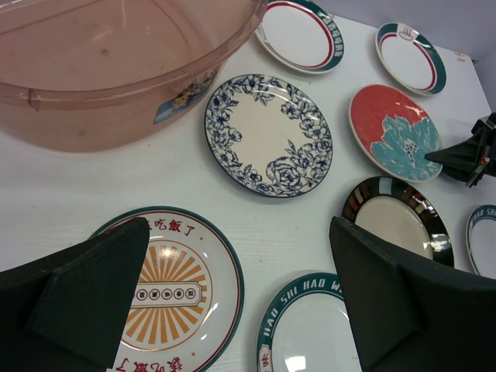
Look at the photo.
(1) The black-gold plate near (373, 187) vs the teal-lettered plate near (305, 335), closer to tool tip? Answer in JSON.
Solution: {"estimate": "teal-lettered plate"}
